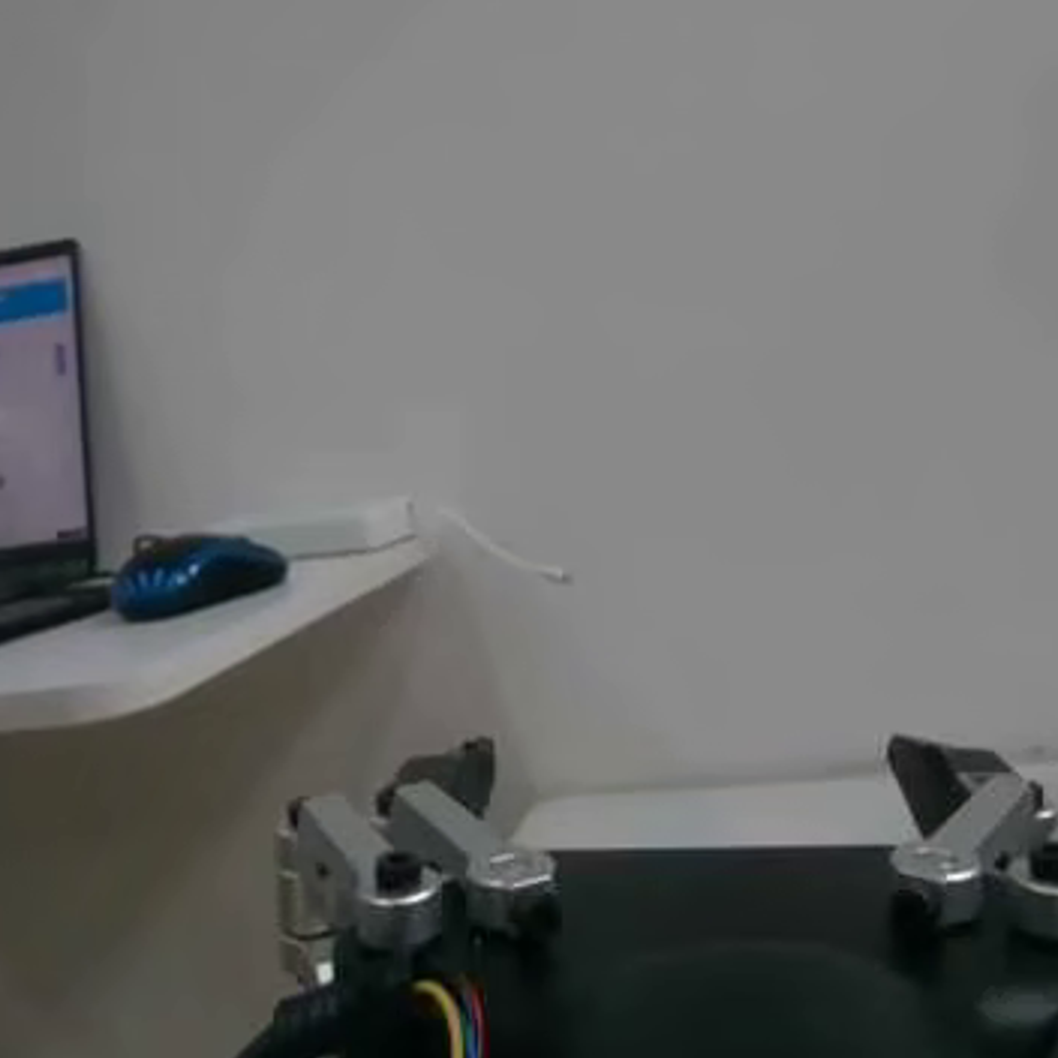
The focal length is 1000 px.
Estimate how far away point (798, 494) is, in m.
0.663
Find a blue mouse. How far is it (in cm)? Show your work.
Location: (196, 569)
Edge pixels: (117, 581), (287, 568)
Size in the image = √((287 − 117)² + (581 − 568)²) = 170 px
Real size ≈ 8.2 cm
Depth = focal length × real size ÷ size in the image = 1000 × 8.2 ÷ 170 = 48.2 cm
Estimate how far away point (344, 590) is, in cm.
53.7
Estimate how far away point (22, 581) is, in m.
0.646
